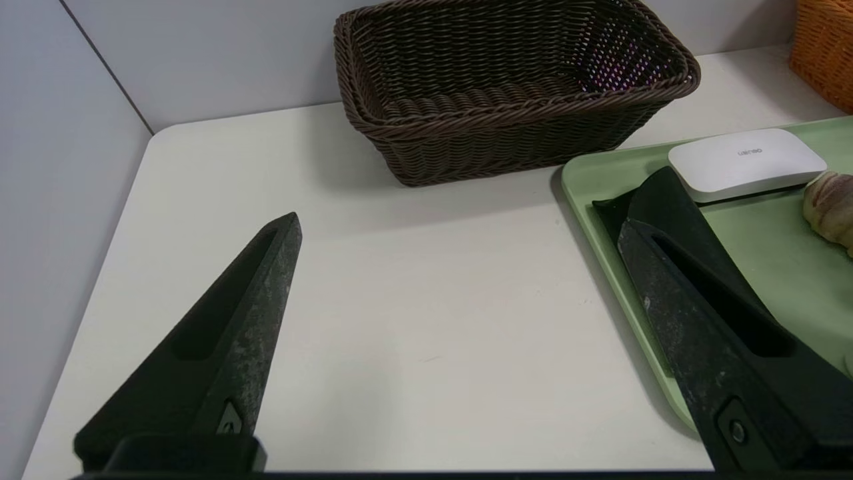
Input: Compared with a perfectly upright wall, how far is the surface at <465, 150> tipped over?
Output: 20°
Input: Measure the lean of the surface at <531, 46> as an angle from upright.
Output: 7°
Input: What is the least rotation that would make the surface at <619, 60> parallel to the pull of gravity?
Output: 14°
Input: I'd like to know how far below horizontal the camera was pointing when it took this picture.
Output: 52°
